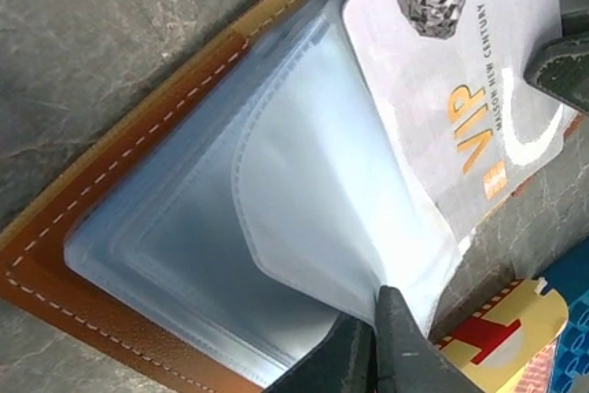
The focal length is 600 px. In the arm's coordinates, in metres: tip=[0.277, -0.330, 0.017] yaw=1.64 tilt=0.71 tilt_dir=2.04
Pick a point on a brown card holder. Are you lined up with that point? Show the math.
Brown card holder: pixel (25, 274)
Spot straight below the gripper: (343, 271)
Offset right in the picture ≈ -0.066 m
Offset up in the picture ≈ 0.039 m
Picture right, in the arm's axes = (cos(yaw), sin(yaw)) = (cos(1.64), sin(1.64)) = (-0.069, 0.998)
Picture up, in the arm's axes = (-sin(yaw), cos(yaw)) = (-0.998, -0.069)
Move = offset right × picture right + offset up × picture up = -0.066 × (-0.069, 0.998) + 0.039 × (-0.998, -0.069) = (-0.034, -0.069) m
Target = tip + move = (0.277, -0.330) + (-0.034, -0.069) = (0.243, -0.399) m
Distance to move = √((-0.034)² + (-0.069)²) = 0.077 m
Lined up (within 0.02 m)? 0.077 ≥ 0.02, so no
